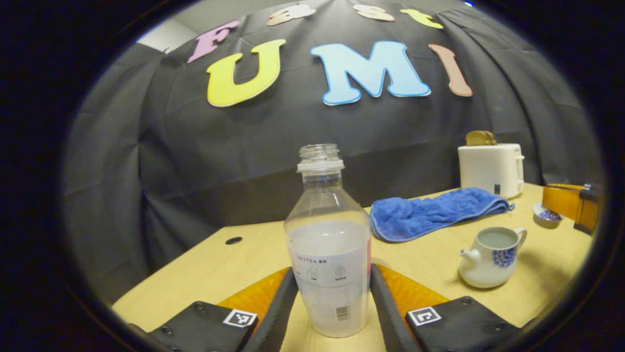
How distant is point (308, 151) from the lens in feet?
0.369

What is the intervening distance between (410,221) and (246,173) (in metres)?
0.542

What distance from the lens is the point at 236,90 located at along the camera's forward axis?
23.03 inches

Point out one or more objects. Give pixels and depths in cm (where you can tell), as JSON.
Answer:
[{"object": "uncapped clear water bottle", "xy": [329, 255]}, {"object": "wooden table", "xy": [208, 272], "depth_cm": 33.5}, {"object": "white teapot", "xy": [491, 257]}]

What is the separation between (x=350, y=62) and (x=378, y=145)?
0.378 metres

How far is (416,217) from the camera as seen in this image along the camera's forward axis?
1.231ft

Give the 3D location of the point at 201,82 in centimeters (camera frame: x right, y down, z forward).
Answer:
(-50.4, -48.4, 59.2)

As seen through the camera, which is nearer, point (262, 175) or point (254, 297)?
point (254, 297)

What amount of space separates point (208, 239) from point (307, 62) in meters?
0.843

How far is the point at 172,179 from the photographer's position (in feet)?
2.119

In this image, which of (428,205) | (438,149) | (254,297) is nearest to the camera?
(254,297)

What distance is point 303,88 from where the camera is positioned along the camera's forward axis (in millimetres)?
569

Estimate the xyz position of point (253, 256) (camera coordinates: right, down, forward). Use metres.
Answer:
(-0.155, 0.230, 0.404)

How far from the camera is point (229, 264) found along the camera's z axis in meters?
0.372

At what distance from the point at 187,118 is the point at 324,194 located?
31.74 inches

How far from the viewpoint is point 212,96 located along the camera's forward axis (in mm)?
594

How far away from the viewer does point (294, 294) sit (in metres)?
0.107

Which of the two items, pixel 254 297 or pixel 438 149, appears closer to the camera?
pixel 254 297
